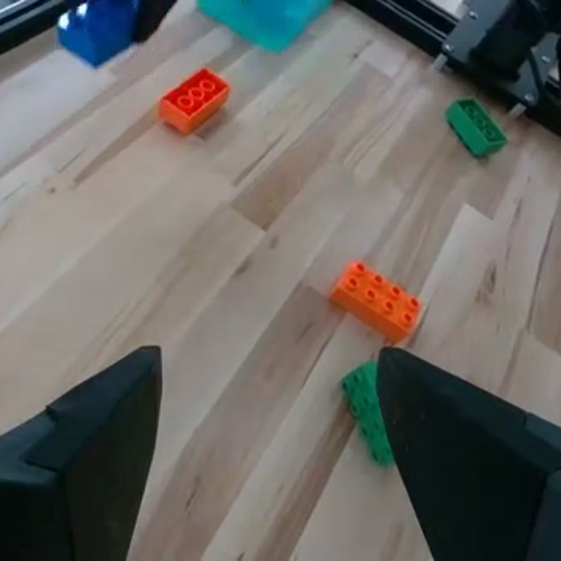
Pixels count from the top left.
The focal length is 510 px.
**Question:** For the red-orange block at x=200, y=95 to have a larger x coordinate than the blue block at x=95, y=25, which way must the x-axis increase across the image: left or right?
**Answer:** right

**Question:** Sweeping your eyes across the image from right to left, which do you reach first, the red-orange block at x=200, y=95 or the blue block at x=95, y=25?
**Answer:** the red-orange block

